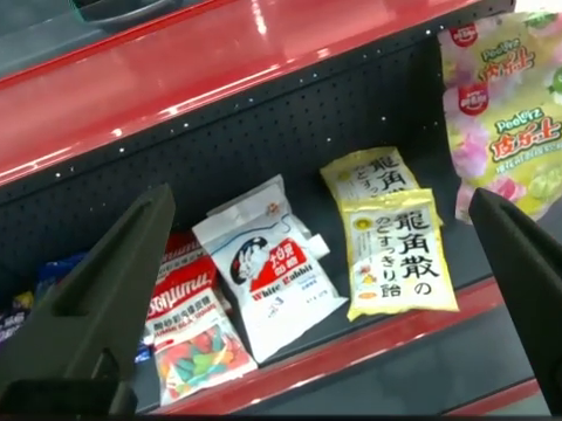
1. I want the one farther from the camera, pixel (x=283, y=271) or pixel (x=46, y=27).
Pixel (x=283, y=271)
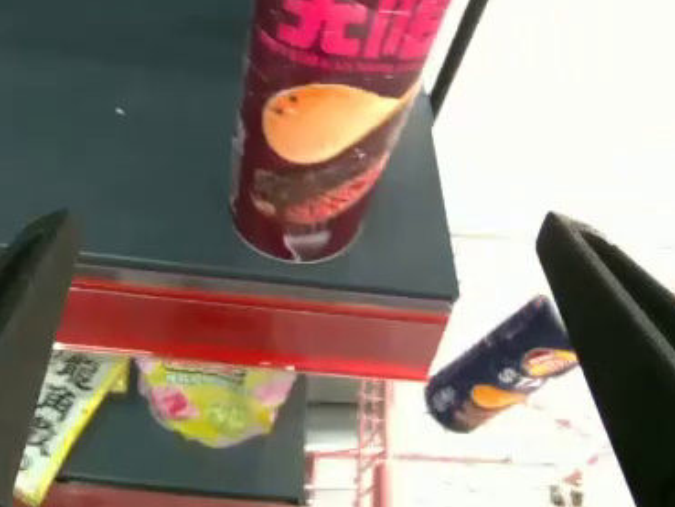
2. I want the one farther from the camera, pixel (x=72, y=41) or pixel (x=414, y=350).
Pixel (x=72, y=41)
